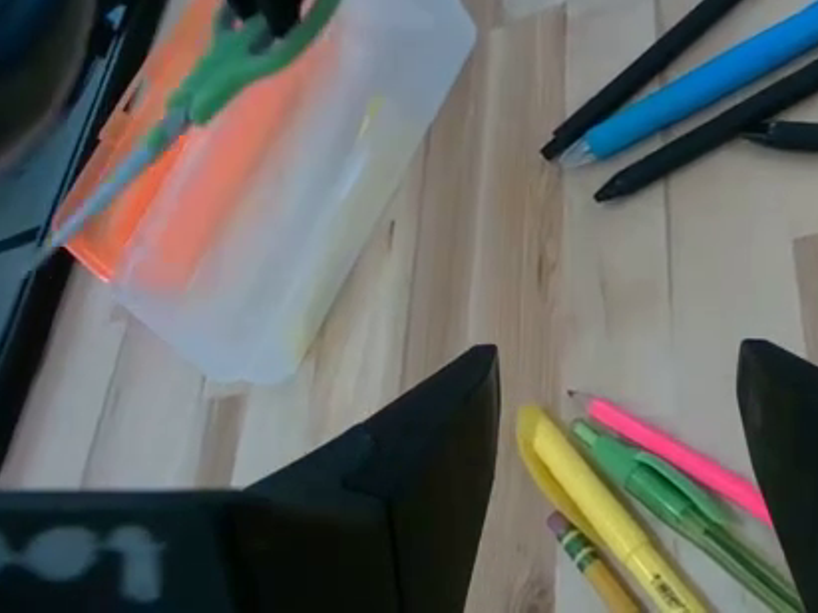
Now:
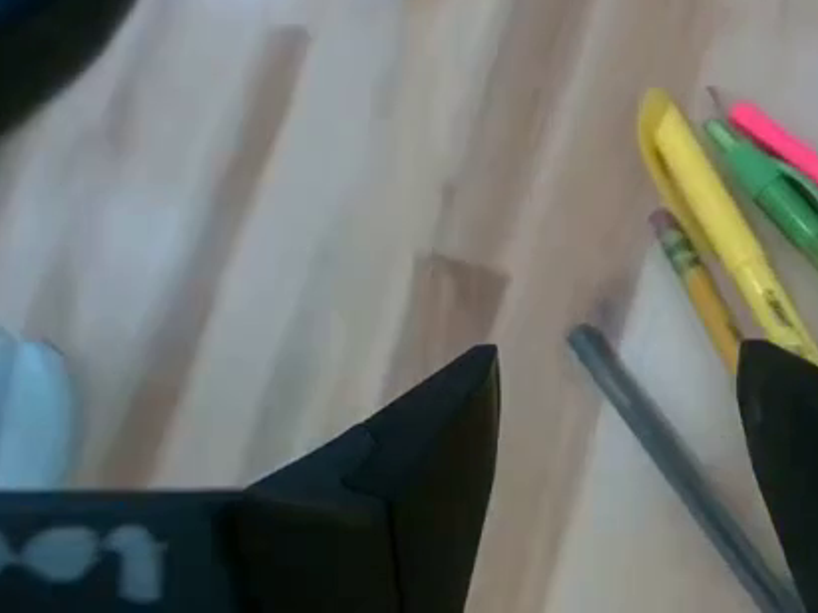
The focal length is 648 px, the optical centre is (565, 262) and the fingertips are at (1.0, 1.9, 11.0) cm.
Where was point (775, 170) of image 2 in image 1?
[633, 459]
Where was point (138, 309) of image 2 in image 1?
out of view
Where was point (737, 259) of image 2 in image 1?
[625, 549]
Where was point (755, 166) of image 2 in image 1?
[617, 457]
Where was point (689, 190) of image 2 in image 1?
[572, 489]
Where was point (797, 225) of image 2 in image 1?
[663, 506]
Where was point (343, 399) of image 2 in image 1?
out of view
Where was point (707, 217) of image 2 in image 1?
[592, 513]
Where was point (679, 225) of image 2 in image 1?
[573, 525]
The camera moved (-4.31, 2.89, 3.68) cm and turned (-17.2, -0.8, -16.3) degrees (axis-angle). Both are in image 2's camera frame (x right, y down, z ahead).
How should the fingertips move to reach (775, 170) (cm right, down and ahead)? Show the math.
Same point in image 1: (633, 459)
Lens distortion: small
Without the rotation = (633, 459) rotated by (17.2, 0.8, 16.3) degrees = (610, 273)
Parallax in x = 610 − 775 = -165 px
Pixels from centre = 610 − 565 = 45 px
Depth = (focal length × move right − pixels from centre × move ahead) / parallax = (648 × (-4.31) − 45 × 3.68) / (-165) = (-2792.88 − 165.6) / (-165) = -2958.48 / (-165) = 17.9 cm
Right of the camera = (x − centre x) × depth / focal length = (775 − 565) × 17.9 / 648 = 5.8 cm
Down from the camera = (y − centre y) × depth / focal length = (170 − 262) × 17.9 / 648 = -2.5 cm
From the fingertips = (right, down, depth) − fingertips = (5.8, -2.5, 17.9) − (1.0, 1.9, 11.0) = (4.8, -4.4, 6.9) cm
Between the fingers? no
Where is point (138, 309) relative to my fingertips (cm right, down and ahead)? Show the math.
Same point in image 1: out of view, so can't triangulate
Estimated depth ≈ 28.5 cm
Right of the camera ≈ -19.0 cm
Down from the camera ≈ 2.1 cm
From the fingertips = (right, down, depth) − fingertips = (-19.0, 2.1, 28.5) − (1.0, 1.9, 11.0) = (-20.0, 0.2, 17.5) cm
Between the fingers? no
